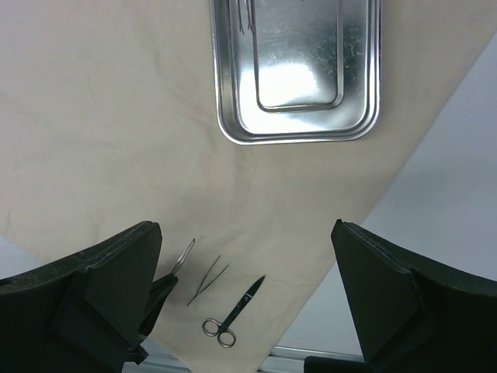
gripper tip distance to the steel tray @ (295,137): 21.1 centimeters
